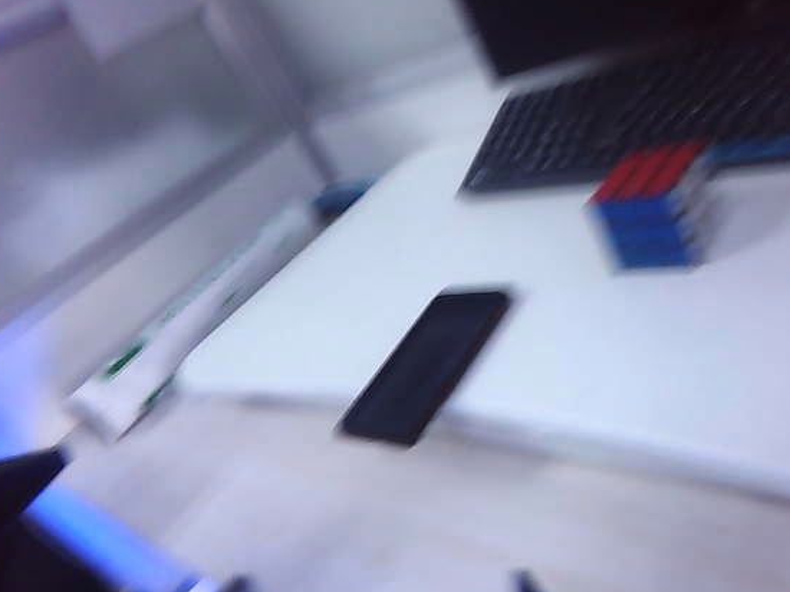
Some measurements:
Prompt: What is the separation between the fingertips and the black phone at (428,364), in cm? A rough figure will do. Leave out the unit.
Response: 35

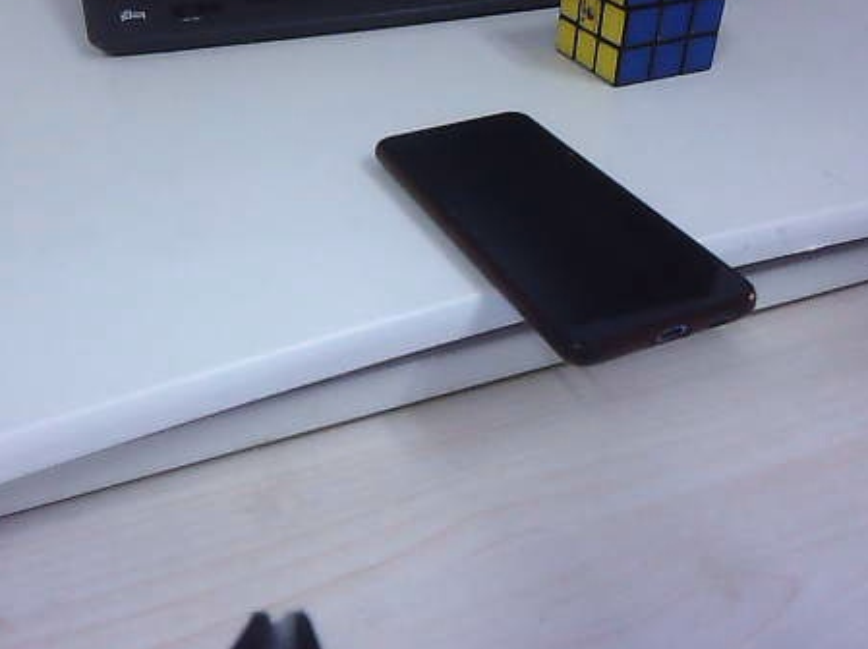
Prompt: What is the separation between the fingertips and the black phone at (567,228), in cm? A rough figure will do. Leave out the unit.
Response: 24

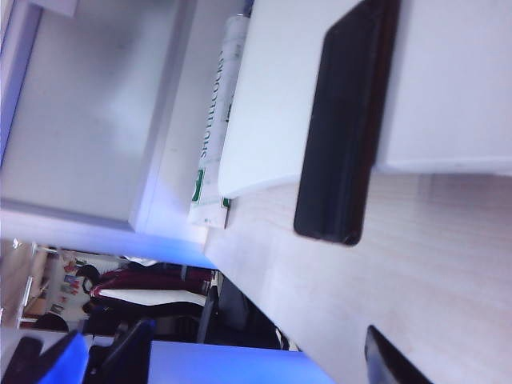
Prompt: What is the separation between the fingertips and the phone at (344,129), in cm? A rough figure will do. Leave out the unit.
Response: 16

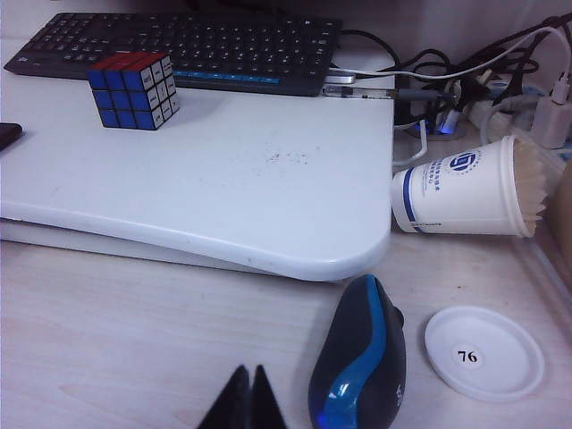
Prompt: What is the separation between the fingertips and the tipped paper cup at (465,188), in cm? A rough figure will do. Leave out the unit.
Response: 25

